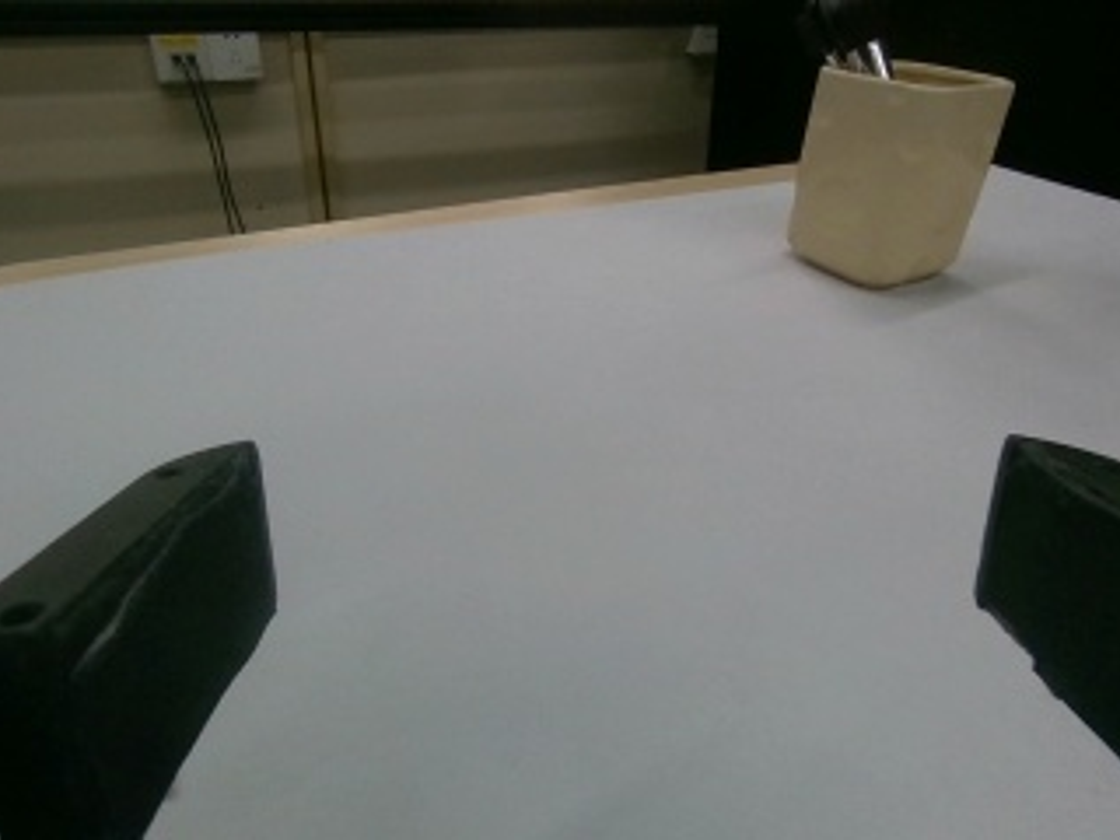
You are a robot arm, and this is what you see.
How wide must the gripper open to fit around the cup? (Unit: centimeters) 9.6 centimetres.
Tell me the distance from the viewpoint to the cup. (Unit: centimeters) 39.1 centimetres.
